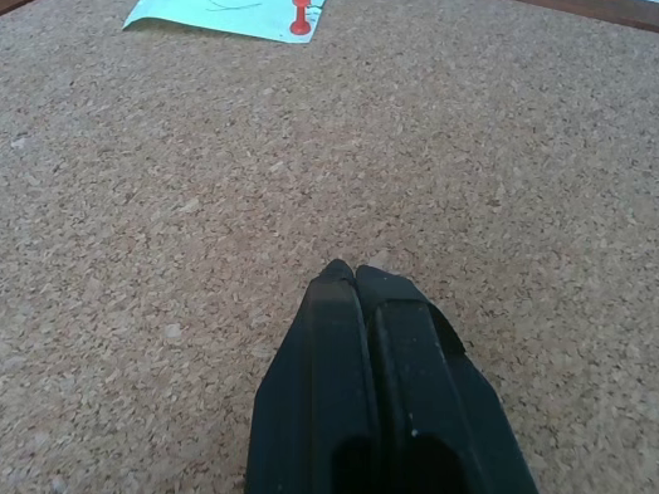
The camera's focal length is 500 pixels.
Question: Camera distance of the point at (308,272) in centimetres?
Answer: 11.2

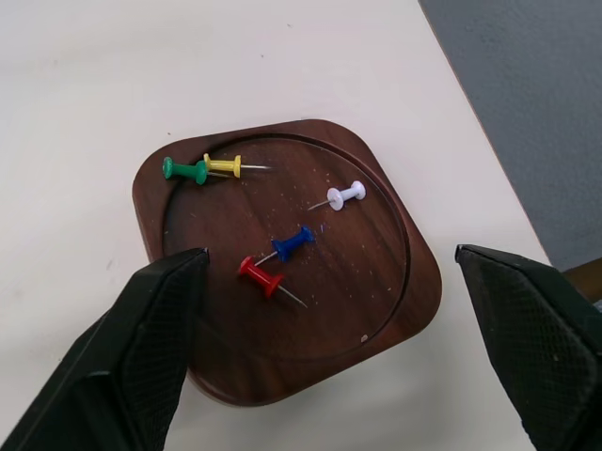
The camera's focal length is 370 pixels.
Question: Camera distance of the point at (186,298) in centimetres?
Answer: 8.4

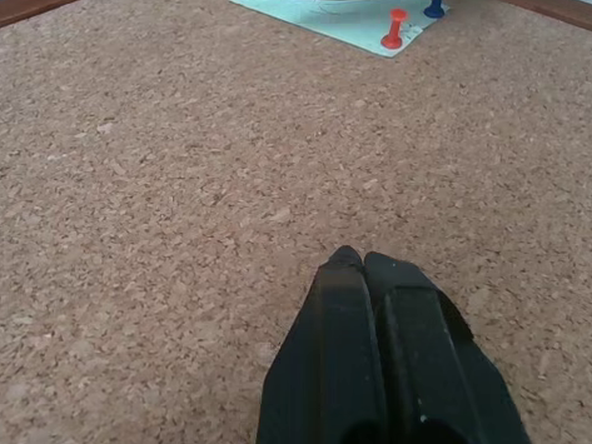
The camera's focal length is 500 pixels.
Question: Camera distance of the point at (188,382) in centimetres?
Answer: 9.3

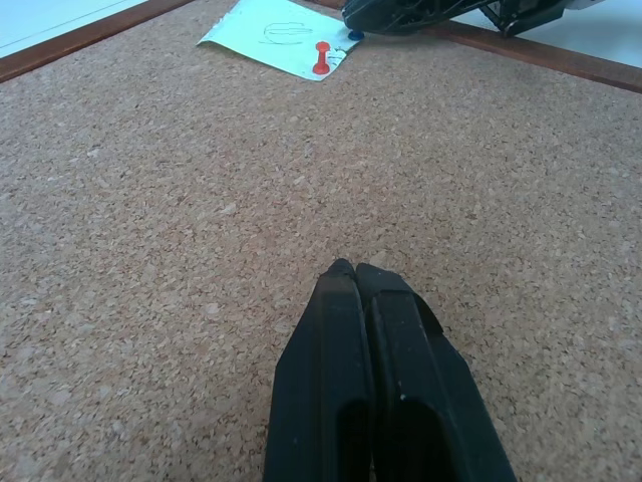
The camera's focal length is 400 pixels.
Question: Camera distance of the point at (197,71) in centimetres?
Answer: 18.2

